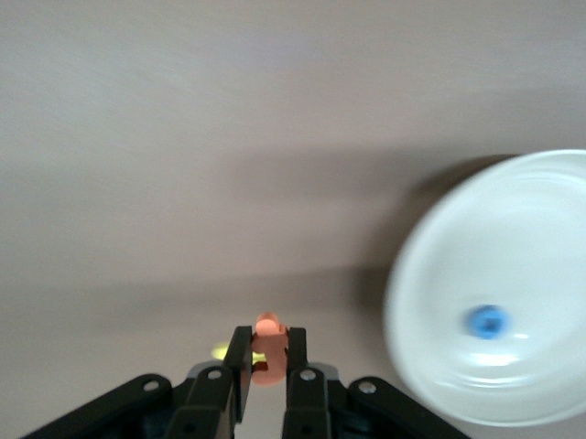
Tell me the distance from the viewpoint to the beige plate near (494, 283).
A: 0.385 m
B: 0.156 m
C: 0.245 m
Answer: C
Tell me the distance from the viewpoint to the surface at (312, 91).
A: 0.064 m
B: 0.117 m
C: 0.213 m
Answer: C
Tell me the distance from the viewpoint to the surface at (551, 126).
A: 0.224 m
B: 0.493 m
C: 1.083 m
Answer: A
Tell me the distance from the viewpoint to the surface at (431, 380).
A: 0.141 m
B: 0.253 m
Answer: B
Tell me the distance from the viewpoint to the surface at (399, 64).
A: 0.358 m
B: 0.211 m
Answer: B
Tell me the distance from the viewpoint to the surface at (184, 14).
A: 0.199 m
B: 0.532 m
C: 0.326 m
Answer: A
